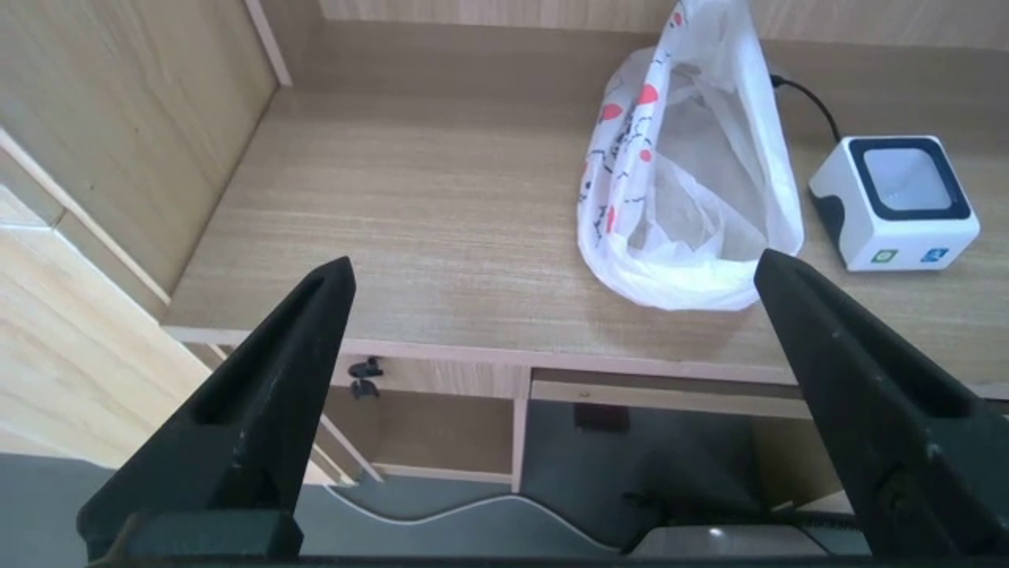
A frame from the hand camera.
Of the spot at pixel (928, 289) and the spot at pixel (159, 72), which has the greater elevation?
spot at pixel (159, 72)
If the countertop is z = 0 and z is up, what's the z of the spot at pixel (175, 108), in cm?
9.1
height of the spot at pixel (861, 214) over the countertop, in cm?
4.9
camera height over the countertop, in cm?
38.5
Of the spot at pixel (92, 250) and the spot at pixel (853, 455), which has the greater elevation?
spot at pixel (853, 455)
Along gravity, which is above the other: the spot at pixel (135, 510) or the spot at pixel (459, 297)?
spot at pixel (135, 510)
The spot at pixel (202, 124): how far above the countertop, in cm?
5.9
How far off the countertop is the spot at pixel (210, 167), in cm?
2.6
